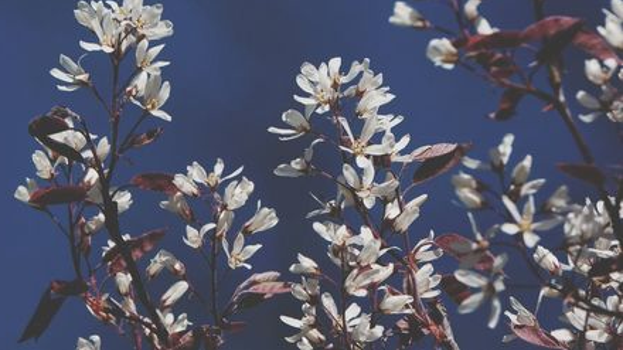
depth at the leaf at [256, 291] (centimeters) = 65.7
the white flower at [367, 146] observed depth (centimeters) = 66.7
depth at the spot at pixel [368, 261] (centimeters) = 63.9
depth to the spot at pixel [370, 152] (centimeters) = 66.0
direct distance the white flower at [367, 146]–the leaf at [256, 291] (centimeters) = 8.5
shallower of the spot at pixel [589, 173] and the spot at pixel [373, 258] = spot at pixel [589, 173]
range the spot at pixel [370, 152] to the spot at pixel [368, 261] (centimeters) = 5.3
distance from the spot at pixel [589, 173] to the spot at pixel [373, 258] (centimeters) = 14.6
